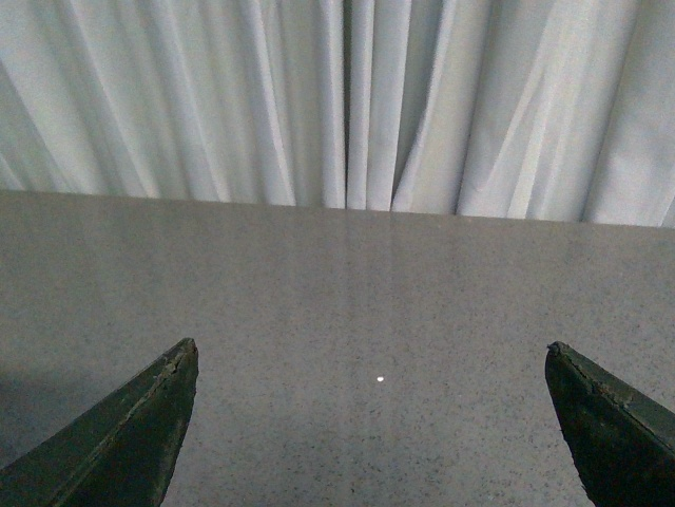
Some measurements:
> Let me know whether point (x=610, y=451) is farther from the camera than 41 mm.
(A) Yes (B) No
(A) Yes
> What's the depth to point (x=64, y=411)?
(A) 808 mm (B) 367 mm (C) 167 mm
(B) 367 mm
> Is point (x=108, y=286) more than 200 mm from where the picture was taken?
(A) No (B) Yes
(B) Yes
